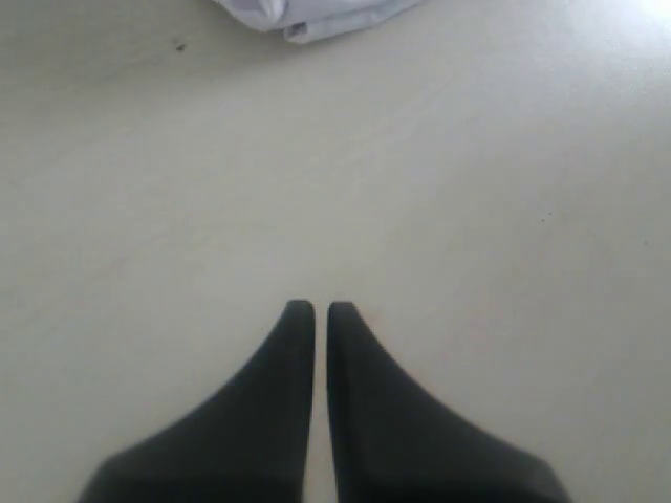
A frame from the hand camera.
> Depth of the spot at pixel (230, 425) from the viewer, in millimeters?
Approximately 74 millimeters.
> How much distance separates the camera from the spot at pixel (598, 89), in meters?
Around 0.281 meters.
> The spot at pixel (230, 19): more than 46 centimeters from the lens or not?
no
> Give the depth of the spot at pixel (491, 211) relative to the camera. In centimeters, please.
Close to 23.8 centimeters.
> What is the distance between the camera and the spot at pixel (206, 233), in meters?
I'd estimate 0.184 meters.
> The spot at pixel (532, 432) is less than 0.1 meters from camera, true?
no
